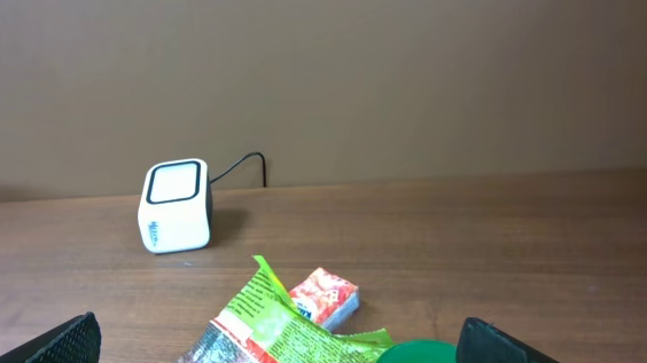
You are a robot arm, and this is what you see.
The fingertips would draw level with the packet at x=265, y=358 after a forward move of 11 centimeters.
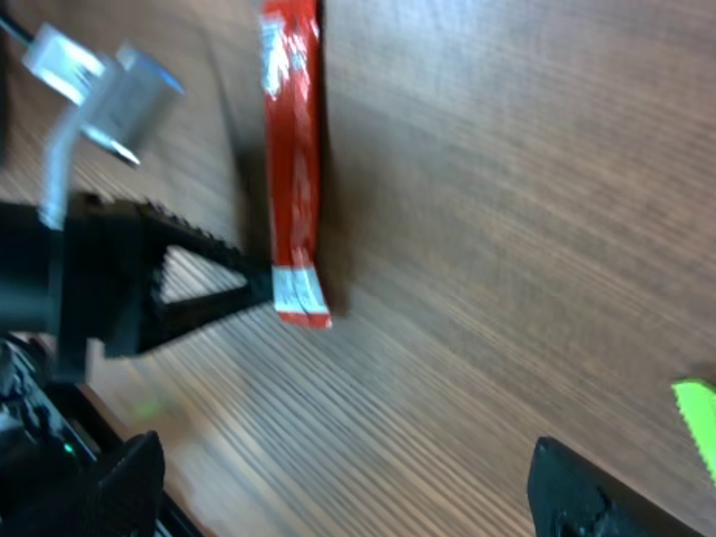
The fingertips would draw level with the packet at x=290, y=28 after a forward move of 17 centimeters.
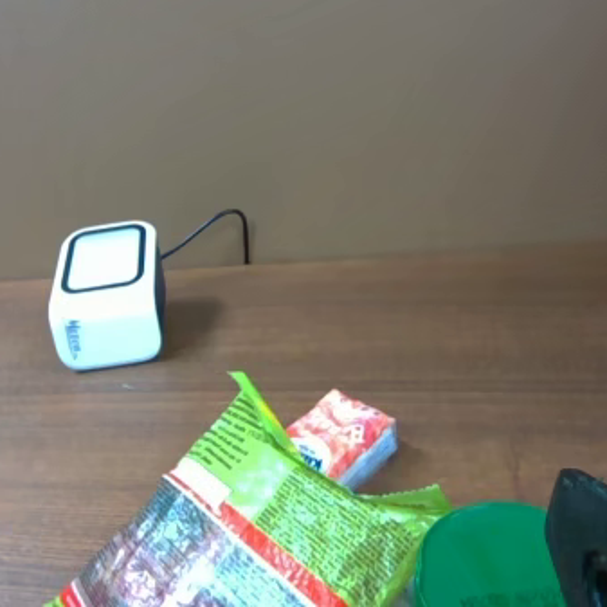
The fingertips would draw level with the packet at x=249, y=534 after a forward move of 12 centimeters.
